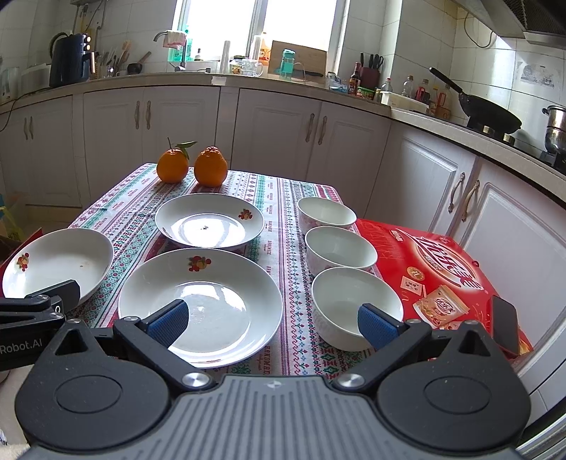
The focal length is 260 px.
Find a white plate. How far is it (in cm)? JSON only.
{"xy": [219, 221], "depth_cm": 47.2}
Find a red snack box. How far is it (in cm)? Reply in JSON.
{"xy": [443, 288], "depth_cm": 43.0}
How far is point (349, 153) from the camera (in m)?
1.24
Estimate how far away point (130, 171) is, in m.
1.21
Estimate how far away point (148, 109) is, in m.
1.04
